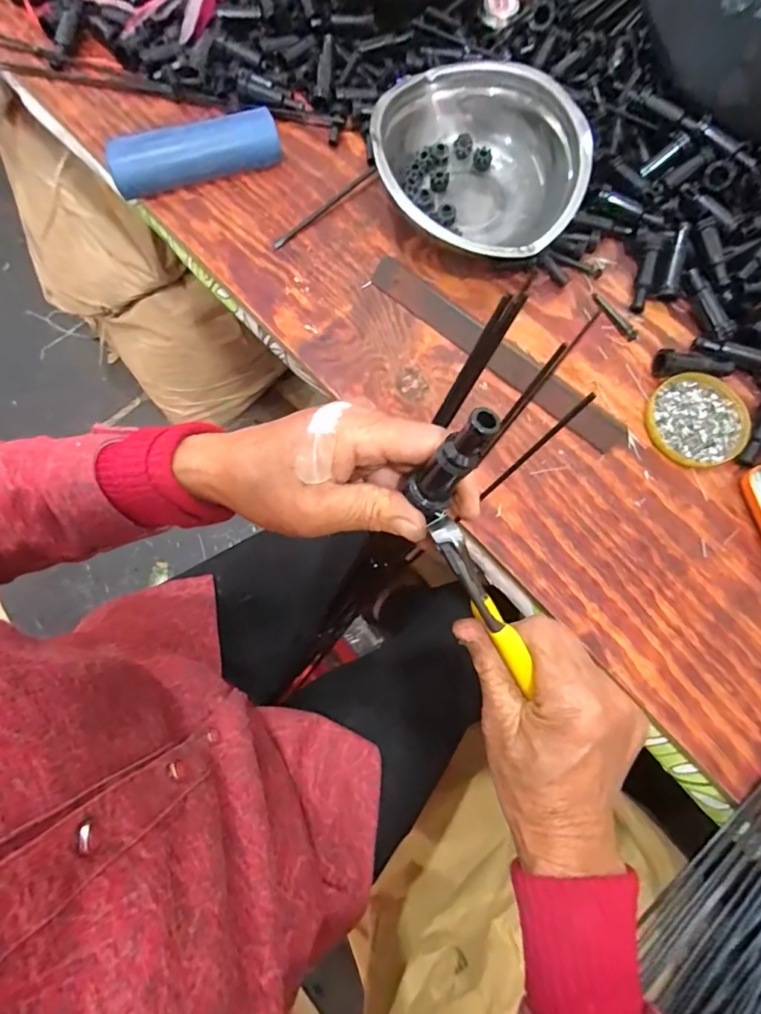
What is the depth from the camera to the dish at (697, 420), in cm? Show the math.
Edges: (644, 420), (751, 420)
Actual size parallel to the image plane: about 9.4 cm
Size in pixels = 751 - 644 = 107 px
Focal length: about 510 px
Distance = focal length * actual size / size in pixels = 510 * 9.4 / 107 = 44.8 cm
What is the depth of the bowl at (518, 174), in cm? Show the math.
Edges: (373, 158), (592, 158)
Actual size parallel to the image plane: about 20.6 cm
Size in pixels = 592 - 373 = 219 px
Distance = focal length * actual size / size in pixels = 510 * 20.6 / 219 = 48.0 cm
